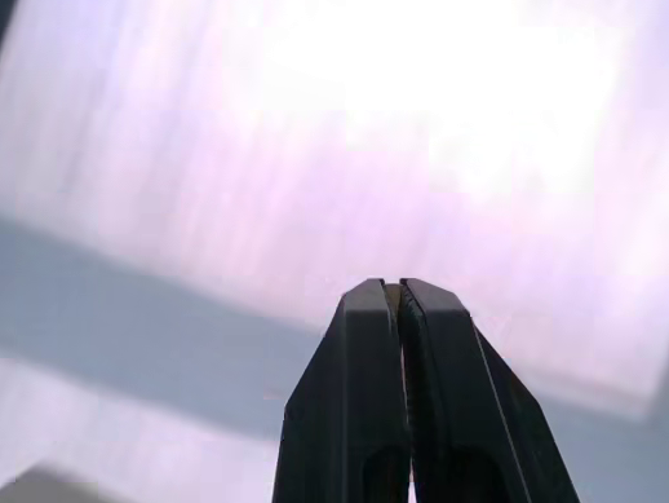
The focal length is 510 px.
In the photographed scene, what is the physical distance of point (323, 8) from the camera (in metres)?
0.620

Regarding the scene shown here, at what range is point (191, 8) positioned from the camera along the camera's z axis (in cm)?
62.2

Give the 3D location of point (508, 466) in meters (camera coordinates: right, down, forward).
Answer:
(0.021, 0.026, 0.060)

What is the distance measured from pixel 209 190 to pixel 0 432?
422mm

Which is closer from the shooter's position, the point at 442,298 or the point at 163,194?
the point at 442,298

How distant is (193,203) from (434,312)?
603mm

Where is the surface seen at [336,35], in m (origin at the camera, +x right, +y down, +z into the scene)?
(0.003, -0.263, 0.622)

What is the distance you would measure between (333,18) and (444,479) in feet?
2.097

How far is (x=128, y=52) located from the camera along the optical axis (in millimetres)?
628

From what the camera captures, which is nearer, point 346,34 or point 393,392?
point 393,392

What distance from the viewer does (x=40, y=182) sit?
64.9 centimetres

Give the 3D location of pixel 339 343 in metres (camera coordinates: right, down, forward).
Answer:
(0.001, 0.014, 0.076)

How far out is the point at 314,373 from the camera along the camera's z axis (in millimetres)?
76

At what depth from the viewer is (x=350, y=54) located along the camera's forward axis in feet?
2.048

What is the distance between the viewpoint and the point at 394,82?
625mm

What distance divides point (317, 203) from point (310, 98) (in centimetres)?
12.9

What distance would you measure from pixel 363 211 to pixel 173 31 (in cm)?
31.8

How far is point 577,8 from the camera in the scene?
0.614m

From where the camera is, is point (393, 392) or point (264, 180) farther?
point (264, 180)

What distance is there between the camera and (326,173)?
0.639m

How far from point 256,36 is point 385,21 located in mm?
158
